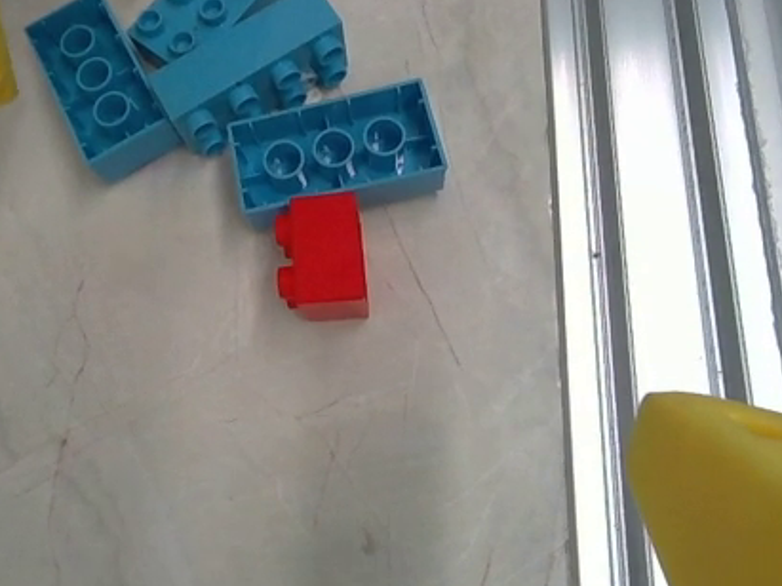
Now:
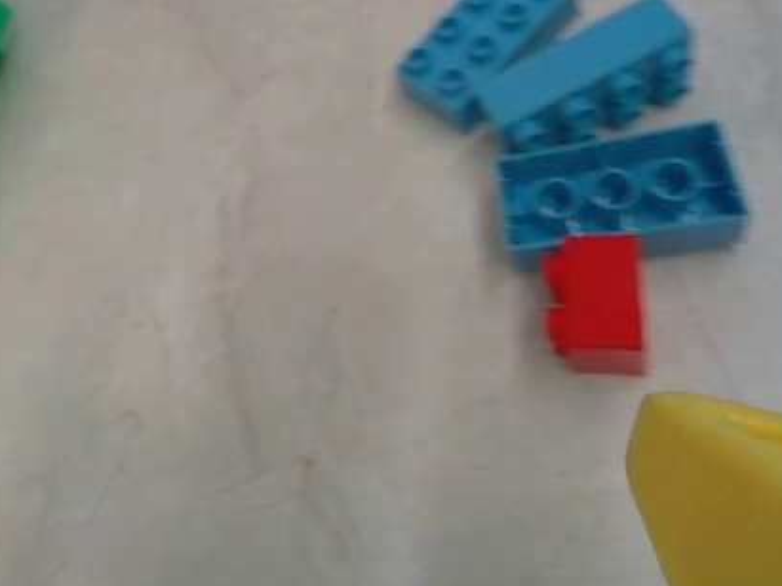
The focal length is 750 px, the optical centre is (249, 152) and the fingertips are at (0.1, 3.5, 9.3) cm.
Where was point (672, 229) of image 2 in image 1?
[386, 182]
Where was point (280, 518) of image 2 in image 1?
[37, 502]
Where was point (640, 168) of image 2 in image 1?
[354, 126]
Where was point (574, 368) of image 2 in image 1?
[306, 318]
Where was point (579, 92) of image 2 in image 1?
[286, 56]
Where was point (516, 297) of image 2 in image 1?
[252, 256]
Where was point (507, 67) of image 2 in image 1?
[232, 30]
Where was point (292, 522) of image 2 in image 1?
[49, 503]
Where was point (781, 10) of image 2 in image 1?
out of view
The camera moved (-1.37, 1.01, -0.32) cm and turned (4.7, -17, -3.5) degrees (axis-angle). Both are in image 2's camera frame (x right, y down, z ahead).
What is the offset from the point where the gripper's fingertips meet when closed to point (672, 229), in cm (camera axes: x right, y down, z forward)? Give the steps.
Same point in image 1: (386, 182)
Lens distortion: small, but there's too little parallax to triangulate reliably
Depth by eye ≈ 20.7 cm
Right of the camera = (x − centre x) × depth / focal length = (672 − 249) × 20.7 / 750 = 11.7 cm
Down from the camera = (y − centre y) × depth / focal length = (229 − 152) × 20.7 / 750 = 2.1 cm
From the fingertips = (right, down, depth) − fingertips = (11.7, 2.1, 20.7) − (0.1, 3.5, 9.3) = (11.6, -1.4, 11.4) cm
Between the fingers? no
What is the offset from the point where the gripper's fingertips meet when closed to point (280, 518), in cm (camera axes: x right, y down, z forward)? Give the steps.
Same point in image 1: (37, 502)
Lens distortion: small
Without the rotation = (37, 502) rotated by (-4.7, 17, 3.5) degrees = (238, 556)
Disparity in x = 238 − 280 = -42 px
Pixels from centre = 238 − 249 = -11 px
Depth = (focal length × move right − pixels from centre × move ahead) / disparity = (750 × (-1.37) − (-11) × (-0.32)) / (-42) = (-1027.5 − 3.52) / (-42) = -1031.02 / (-42) = 24.5 cm
Right of the camera = (x − centre x) × depth / focal length = (280 − 249) × 24.5 / 750 = 1.0 cm
Down from the camera = (y − centre y) × depth / focal length = (518 − 152) × 24.5 / 750 = 12.0 cm
From the fingertips = (right, down, depth) − fingertips = (1.0, 12.0, 24.5) − (0.1, 3.5, 9.3) = (0.9, 8.5, 15.2) cm
Between the fingers? no
